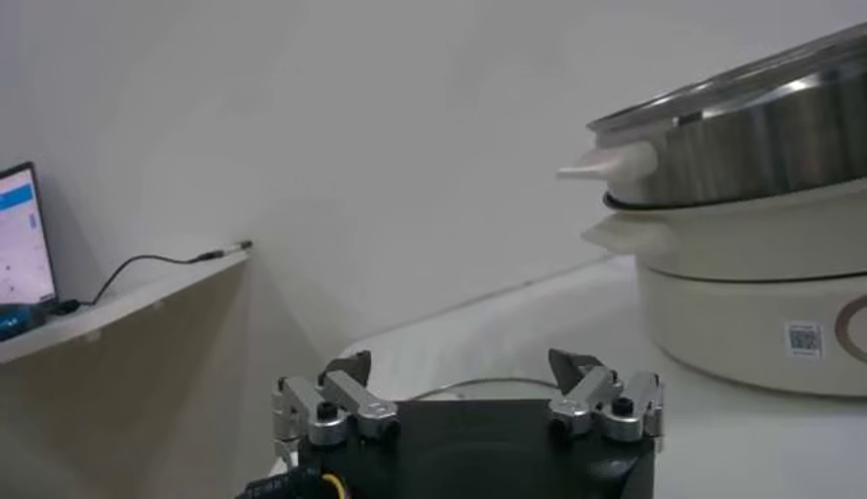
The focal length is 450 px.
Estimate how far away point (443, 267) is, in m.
0.737
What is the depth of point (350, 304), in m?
0.763
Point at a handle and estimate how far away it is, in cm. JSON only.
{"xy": [625, 163], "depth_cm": 31.7}
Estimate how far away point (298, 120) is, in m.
0.702
